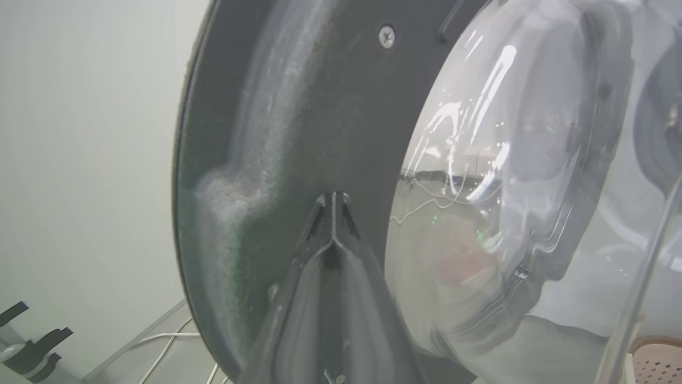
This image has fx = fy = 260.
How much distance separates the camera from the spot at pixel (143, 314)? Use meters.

Around 0.693 meters.

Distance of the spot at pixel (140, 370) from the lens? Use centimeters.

Around 67.4 centimeters.

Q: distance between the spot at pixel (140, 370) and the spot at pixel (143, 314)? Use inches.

Around 5.7 inches.

